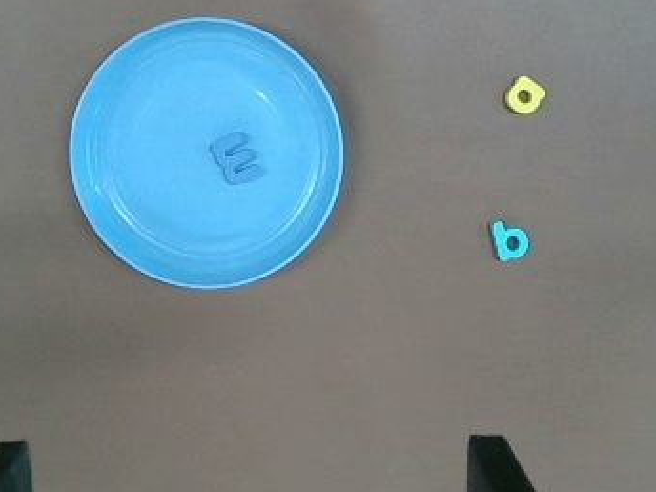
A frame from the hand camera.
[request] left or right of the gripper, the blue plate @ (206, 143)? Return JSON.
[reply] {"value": "left"}
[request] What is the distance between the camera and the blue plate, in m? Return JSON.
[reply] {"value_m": 0.553}
